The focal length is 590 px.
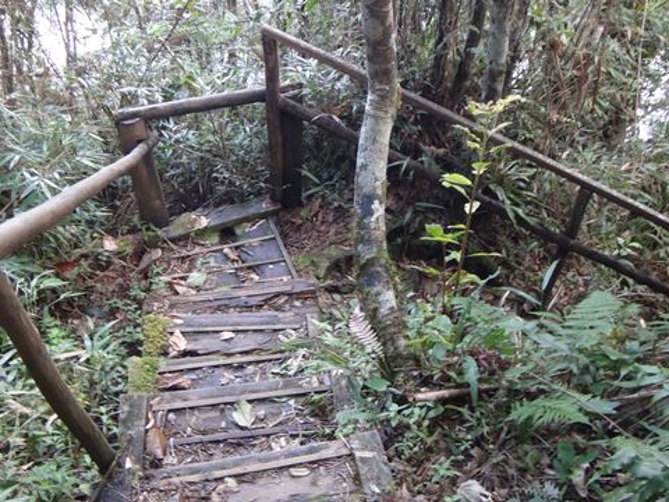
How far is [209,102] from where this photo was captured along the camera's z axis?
167 inches

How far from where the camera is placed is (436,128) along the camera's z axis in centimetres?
420

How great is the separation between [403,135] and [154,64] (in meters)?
2.65

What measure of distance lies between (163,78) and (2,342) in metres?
3.12

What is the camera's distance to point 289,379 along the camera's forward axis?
289 centimetres

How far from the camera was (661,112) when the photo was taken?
4867mm

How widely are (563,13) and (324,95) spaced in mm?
1823

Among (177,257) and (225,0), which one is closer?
(177,257)

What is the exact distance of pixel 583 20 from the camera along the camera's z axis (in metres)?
4.10

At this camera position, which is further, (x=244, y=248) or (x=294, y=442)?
(x=244, y=248)

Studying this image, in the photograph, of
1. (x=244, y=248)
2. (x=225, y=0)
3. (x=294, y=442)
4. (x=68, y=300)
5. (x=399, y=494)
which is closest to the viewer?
(x=399, y=494)

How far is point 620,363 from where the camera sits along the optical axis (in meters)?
2.14

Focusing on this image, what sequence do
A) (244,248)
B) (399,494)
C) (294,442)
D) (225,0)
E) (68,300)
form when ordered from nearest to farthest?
(399,494) → (294,442) → (68,300) → (244,248) → (225,0)

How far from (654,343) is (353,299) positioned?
179 cm

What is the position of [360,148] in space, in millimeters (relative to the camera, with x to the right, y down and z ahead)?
(131, -525, 3021)

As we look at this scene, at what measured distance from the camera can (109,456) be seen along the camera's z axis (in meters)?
2.20

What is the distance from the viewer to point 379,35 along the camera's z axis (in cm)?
296

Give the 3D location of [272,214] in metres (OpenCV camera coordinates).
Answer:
(-0.50, -0.29, 4.66)

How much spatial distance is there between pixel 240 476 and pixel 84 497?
0.59 m

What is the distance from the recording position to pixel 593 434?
208cm

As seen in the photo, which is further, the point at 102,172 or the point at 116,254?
the point at 116,254

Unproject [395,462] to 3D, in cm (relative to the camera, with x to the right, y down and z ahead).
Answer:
(23, 81, 228)

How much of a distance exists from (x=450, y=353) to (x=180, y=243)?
8.39 ft
